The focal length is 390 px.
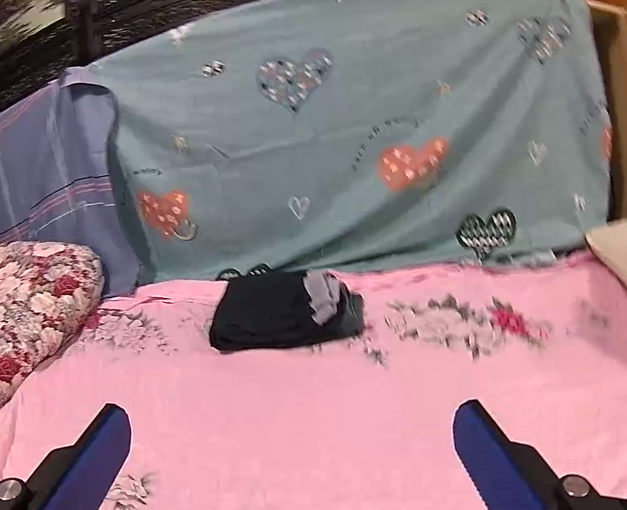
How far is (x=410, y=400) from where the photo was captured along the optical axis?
460 millimetres

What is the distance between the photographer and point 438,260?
0.824 m

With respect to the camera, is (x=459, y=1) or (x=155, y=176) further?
(x=155, y=176)

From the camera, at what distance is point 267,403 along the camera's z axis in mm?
499

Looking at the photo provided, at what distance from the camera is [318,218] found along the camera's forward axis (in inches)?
33.75

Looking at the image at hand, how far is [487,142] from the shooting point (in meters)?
0.766

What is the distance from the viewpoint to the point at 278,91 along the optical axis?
79.1 cm

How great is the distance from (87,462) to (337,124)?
80.4cm

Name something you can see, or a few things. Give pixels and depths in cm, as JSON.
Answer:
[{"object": "pants", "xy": [281, 310], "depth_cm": 64.7}]

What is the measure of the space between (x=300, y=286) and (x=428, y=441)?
360mm

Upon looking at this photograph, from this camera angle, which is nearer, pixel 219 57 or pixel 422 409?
pixel 422 409

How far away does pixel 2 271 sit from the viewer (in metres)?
0.782

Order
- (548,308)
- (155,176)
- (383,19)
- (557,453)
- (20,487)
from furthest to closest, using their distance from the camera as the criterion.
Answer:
(155,176) > (383,19) > (548,308) > (557,453) > (20,487)

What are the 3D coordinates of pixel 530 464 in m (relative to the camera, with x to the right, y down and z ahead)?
(0.053, 0.048, 0.072)

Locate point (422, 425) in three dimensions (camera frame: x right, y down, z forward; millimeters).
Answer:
(132, 198, 413)

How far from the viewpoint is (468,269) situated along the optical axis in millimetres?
785

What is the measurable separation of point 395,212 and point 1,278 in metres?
0.994

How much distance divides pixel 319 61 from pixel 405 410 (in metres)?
0.695
